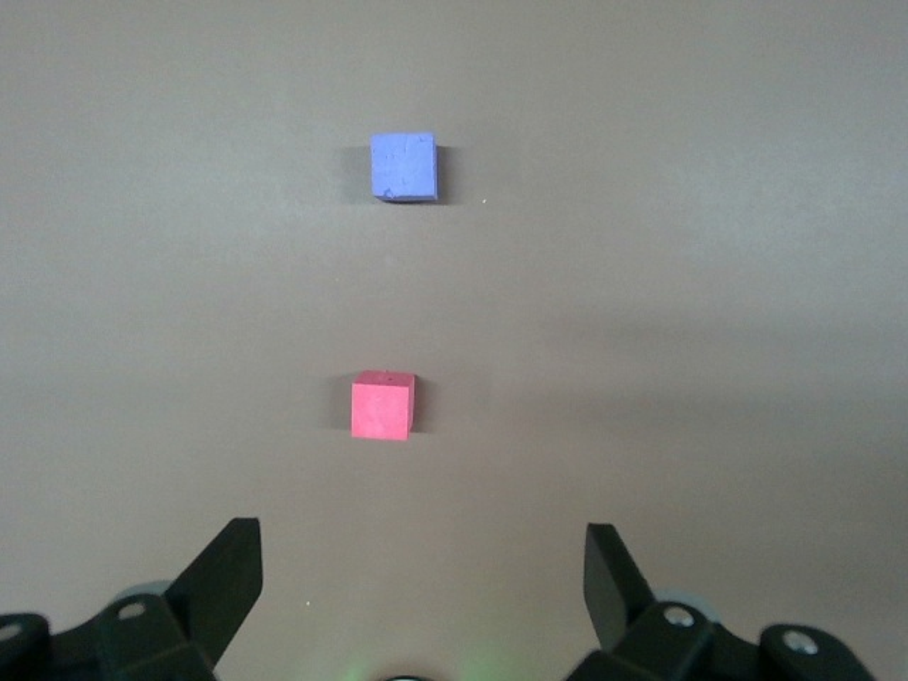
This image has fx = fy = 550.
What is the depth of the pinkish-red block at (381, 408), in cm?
59.1
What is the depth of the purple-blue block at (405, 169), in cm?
52.5
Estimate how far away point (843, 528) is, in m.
0.655
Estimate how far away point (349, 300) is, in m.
0.616
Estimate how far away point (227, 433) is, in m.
0.646
